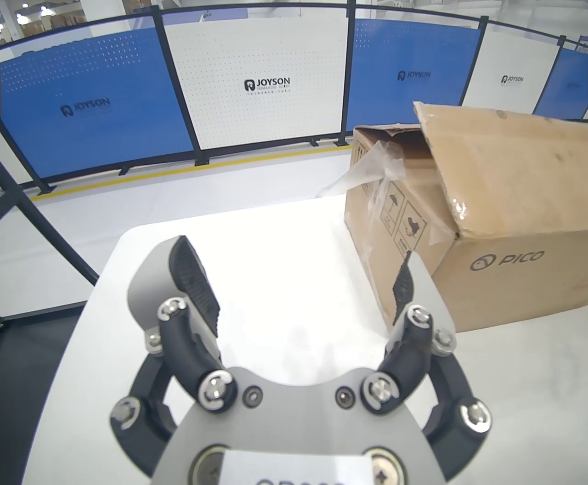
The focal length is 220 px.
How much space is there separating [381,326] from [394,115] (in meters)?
2.760

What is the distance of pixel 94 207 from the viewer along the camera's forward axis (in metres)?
1.649

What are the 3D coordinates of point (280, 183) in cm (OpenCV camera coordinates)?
(-16.3, -50.2, 184.6)

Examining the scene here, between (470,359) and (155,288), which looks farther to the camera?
(470,359)

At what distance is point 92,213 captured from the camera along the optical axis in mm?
1591

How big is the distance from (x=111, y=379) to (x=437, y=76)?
10.490 feet

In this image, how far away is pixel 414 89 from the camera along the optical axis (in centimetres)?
222.9

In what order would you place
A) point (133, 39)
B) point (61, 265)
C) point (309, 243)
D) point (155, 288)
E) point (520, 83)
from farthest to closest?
point (520, 83), point (133, 39), point (61, 265), point (309, 243), point (155, 288)

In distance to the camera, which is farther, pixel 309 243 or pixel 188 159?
pixel 188 159

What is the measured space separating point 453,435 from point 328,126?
2.577 m

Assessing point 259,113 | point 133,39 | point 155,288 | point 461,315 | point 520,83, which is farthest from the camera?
point 520,83

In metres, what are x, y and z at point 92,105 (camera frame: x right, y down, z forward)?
(-1.643, -1.079, 1.598)

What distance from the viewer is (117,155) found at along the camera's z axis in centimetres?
189.8

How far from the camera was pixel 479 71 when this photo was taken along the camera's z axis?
2.242 meters

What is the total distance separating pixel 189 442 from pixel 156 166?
8.584 ft

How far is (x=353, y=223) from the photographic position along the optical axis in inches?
13.96

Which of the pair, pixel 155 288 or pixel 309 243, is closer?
pixel 155 288

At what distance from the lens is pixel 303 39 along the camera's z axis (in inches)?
67.90

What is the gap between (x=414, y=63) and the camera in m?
2.054

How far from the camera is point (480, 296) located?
19.1 centimetres

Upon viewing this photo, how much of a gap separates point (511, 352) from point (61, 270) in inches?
74.91

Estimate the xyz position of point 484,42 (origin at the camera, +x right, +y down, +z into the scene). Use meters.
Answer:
(1.941, -2.120, 2.026)

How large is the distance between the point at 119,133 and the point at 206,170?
0.757m
